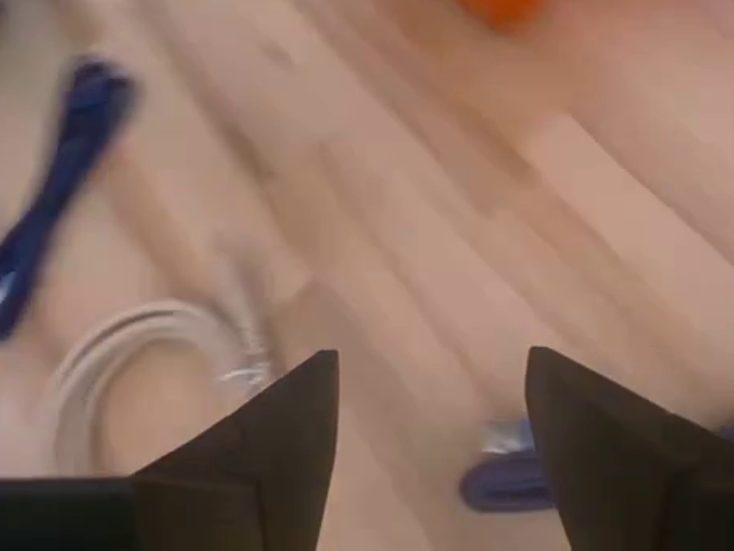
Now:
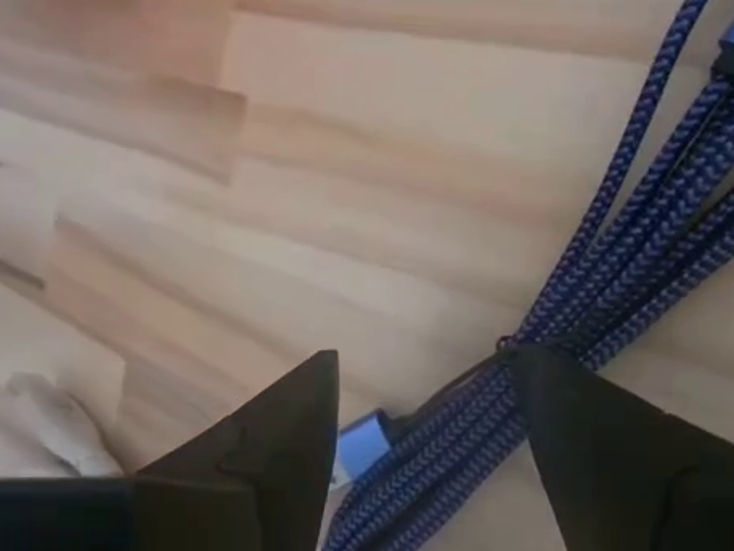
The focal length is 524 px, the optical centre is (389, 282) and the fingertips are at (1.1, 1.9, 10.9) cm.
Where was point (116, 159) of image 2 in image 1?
[398, 138]
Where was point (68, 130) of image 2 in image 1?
[368, 91]
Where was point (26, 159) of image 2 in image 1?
[314, 82]
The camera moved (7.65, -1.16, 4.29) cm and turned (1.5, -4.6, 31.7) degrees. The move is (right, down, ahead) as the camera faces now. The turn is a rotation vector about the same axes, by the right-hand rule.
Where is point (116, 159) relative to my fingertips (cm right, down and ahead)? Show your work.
In image 1: (398, 138)
Lens distortion: small
Corrected for the turn = (398, 138) rotated by (-1.5, 4.6, -31.7) degrees = (365, 157)
Parallax in x = 365 - 116 = 249 px
Pixels from centre = 365 - 389 = -24 px
Depth = (focal length * move right - pixels from centre * move ahead) / parallax = (524 * 7.65 - (-24) * 4.29) / 249 = (4008.6 - (-102.96)) / 249 = 4111.56 / 249 = 16.5 cm
Right of the camera = (x - centre x) * depth / focal length = (116 - 389) * 16.5 / 524 = -8.6 cm
Down from the camera = (y - centre y) * depth / focal length = (159 - 282) * 16.5 / 524 = -3.9 cm
Offset = (right, down, depth) - fingertips = (-8.6, -3.9, 16.5) - (1.1, 1.9, 10.9) = (-9.7, -5.8, 5.6) cm
If I closed now, would that point be between the fingertips? no
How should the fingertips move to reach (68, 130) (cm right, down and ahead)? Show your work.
In image 1: (368, 91)
Lens distortion: small
Corrected for the turn = (368, 91) rotated by (-1.5, 4.6, -31.7) degrees = (316, 135)
Parallax in x = 316 - 68 = 248 px
Pixels from centre = 316 - 389 = -73 px
Depth = (focal length * move right - pixels from centre * move ahead) / parallax = (524 * 7.65 - (-73) * 4.29) / 248 = (4008.6 - (-313.17)) / 248 = 4321.77 / 248 = 17.4 cm
Right of the camera ~ -10.8 cm
Down from the camera ~ -5.1 cm
Offset = (right, down, depth) - fingertips = (-10.8, -5.1, 17.4) - (1.1, 1.9, 10.9) = (-11.9, -7.0, 6.5) cm
If I closed now, would that point be between the fingertips? no
